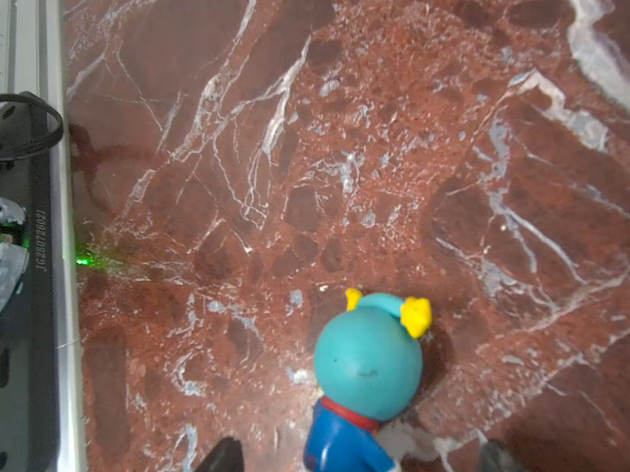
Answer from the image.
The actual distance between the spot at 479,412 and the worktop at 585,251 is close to 2.1 inches.
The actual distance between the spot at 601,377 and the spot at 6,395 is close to 8.6 inches.
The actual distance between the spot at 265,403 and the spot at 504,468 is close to 3.1 inches.
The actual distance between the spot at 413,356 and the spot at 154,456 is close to 4.2 inches.
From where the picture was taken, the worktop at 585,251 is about 3.9 inches away.
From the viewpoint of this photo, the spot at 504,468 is 2.9 inches away.
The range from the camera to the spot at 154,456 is 5.7 inches.
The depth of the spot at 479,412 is 4.0 inches.
